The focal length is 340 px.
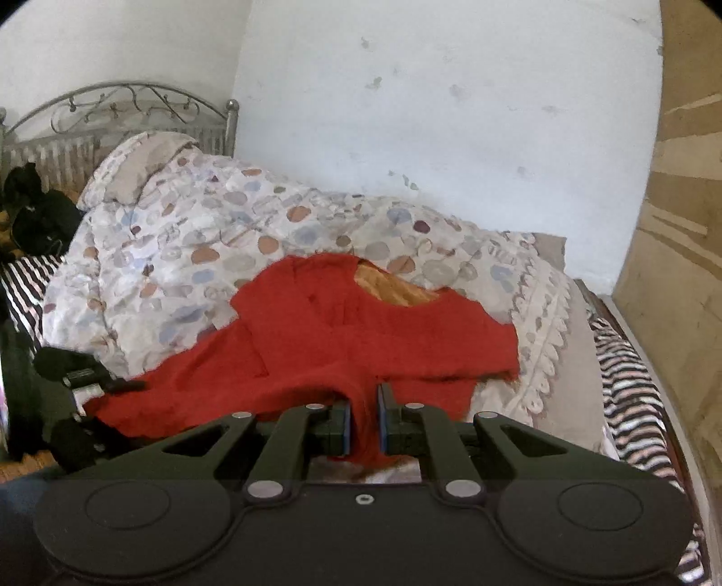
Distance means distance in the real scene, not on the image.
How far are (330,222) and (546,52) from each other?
1363mm

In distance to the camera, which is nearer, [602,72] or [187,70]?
[602,72]

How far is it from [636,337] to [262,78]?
2.33 metres

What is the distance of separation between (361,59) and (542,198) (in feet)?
3.76

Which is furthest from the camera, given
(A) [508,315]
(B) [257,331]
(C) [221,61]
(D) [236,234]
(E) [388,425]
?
(C) [221,61]

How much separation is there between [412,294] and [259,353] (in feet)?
1.00

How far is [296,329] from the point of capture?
0.46m

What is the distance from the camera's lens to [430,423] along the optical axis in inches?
3.44

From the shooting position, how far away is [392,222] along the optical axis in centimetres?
81.6

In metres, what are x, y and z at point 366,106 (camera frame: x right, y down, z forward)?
(0.003, -1.039, 1.493)

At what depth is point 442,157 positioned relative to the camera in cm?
145.6

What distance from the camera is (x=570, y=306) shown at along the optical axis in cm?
68.5

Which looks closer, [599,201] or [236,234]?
[236,234]

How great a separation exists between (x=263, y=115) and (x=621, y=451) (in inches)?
86.58

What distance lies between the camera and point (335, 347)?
1.456ft

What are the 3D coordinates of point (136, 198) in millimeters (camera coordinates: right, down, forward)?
(-722, -354, 840)

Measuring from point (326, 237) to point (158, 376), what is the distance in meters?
0.52

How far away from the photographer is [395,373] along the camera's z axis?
0.42m

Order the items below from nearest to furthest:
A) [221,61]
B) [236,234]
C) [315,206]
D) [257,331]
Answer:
[257,331], [236,234], [315,206], [221,61]

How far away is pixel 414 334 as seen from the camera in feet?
1.69

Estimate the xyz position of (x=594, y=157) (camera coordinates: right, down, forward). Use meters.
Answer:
(1.035, -0.691, 1.150)

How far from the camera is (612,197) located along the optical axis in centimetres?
117.6

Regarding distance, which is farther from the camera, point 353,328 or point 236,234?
point 236,234
